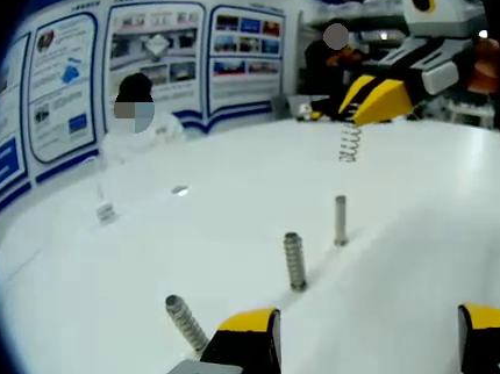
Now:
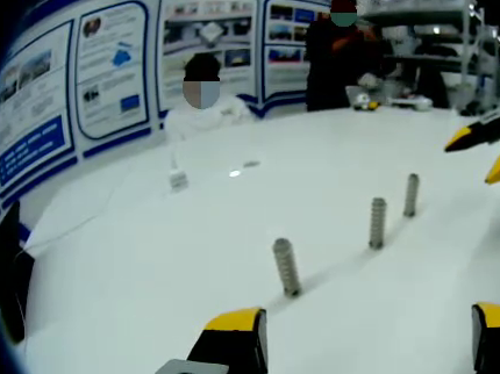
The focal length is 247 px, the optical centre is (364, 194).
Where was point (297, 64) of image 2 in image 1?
[242, 76]
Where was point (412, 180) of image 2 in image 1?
[339, 203]
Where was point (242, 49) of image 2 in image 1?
[187, 62]
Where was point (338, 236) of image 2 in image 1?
[257, 276]
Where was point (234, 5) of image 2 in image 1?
[180, 16]
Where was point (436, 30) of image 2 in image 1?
[384, 36]
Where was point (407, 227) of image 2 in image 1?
[337, 258]
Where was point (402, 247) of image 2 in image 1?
[330, 287]
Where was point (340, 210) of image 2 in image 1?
[261, 242]
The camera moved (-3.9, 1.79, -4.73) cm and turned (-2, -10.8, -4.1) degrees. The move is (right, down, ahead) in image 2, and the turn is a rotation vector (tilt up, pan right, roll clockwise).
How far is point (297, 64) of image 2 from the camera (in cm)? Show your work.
In image 1: (242, 76)
Lens distortion: too large to triangulate
Depth ≈ 221.1 cm
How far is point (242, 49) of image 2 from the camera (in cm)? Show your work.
In image 1: (187, 62)
Lens distortion: too large to triangulate
Depth ≈ 171.9 cm
